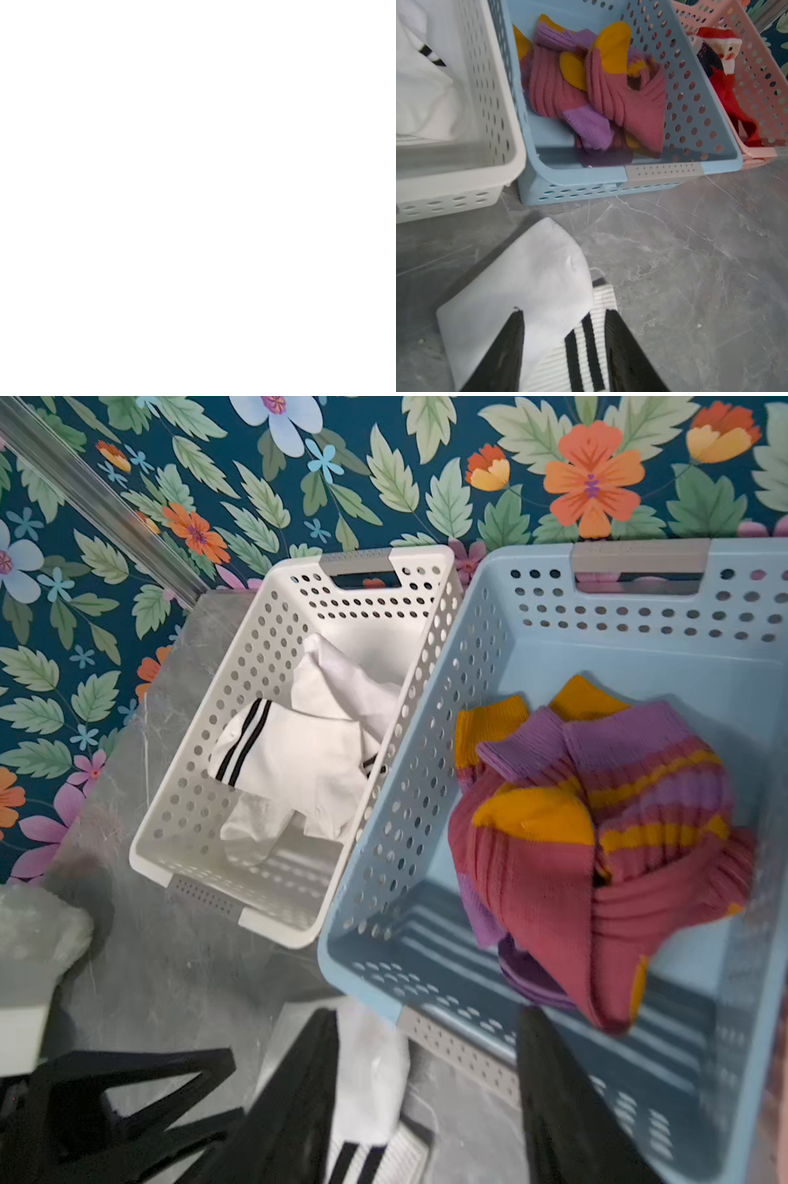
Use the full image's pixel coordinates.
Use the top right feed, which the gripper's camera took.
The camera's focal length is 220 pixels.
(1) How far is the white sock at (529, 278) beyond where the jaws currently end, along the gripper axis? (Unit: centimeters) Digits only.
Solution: 7
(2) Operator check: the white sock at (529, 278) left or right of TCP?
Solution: left
